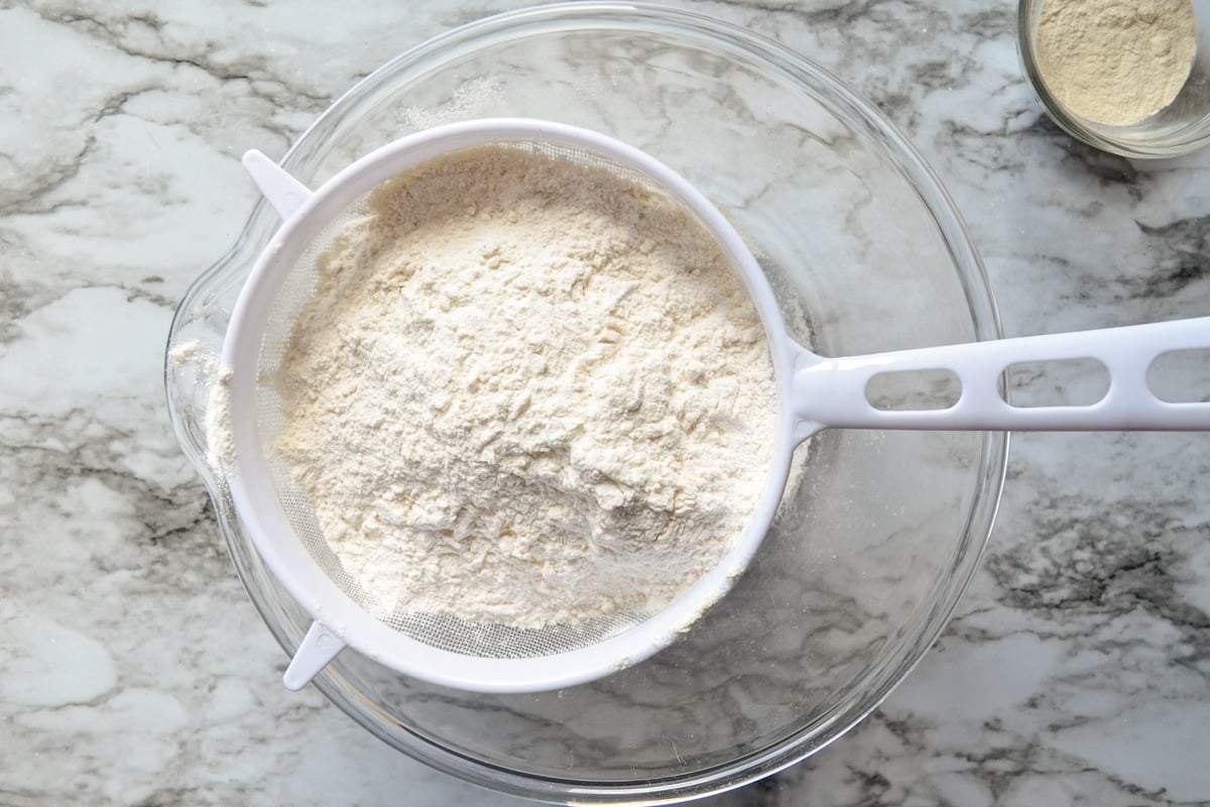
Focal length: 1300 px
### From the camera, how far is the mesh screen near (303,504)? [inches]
I'd say 16.9 in.

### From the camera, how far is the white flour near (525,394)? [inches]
I'd say 15.2 in.

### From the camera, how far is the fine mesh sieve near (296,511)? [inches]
I'd say 16.9 in.

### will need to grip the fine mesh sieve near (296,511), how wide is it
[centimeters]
Something like 17.9 cm.

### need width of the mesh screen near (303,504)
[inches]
I'd put it at 6.4 in.

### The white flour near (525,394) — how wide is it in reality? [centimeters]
15.2 cm

